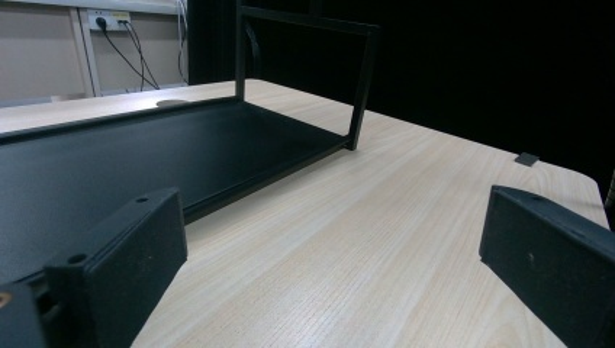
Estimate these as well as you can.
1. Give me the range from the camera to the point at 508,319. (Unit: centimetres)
19.4 centimeters
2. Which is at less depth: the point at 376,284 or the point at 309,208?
the point at 376,284
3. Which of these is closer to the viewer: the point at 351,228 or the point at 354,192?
the point at 351,228
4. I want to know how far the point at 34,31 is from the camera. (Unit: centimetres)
121.6 centimeters
